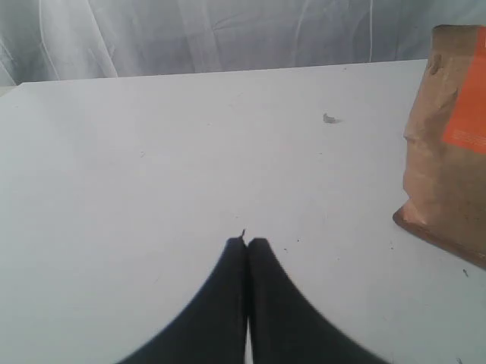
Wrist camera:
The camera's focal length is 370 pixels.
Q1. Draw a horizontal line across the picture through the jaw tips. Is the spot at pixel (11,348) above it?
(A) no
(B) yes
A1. A

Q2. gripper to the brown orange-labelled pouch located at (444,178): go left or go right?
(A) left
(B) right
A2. B

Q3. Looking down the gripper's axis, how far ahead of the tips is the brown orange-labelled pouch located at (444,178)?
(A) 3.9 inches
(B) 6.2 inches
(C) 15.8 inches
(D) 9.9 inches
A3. B

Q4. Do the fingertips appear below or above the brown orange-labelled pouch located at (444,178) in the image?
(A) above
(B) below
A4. B

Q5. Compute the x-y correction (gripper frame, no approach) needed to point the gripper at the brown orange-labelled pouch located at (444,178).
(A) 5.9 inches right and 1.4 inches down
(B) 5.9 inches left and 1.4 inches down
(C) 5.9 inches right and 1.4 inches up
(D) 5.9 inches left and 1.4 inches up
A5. A

